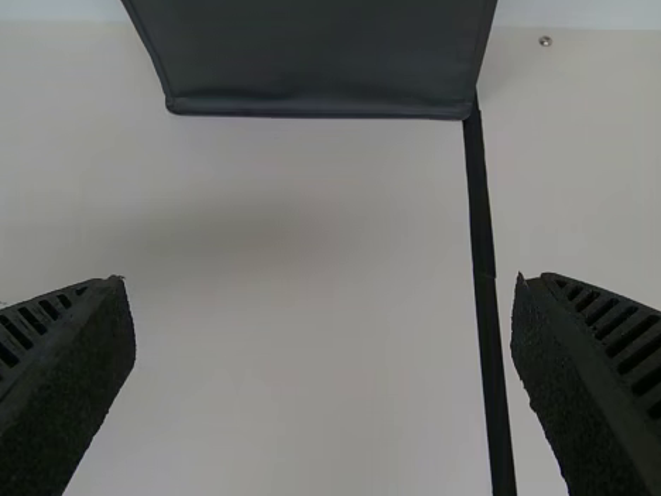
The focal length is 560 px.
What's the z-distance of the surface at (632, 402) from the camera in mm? 74
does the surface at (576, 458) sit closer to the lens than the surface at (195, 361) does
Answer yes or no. Yes
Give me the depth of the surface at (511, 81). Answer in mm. 551
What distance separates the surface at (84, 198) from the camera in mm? 509
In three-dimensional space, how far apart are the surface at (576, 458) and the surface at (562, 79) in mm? 546
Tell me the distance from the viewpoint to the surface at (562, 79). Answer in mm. 549
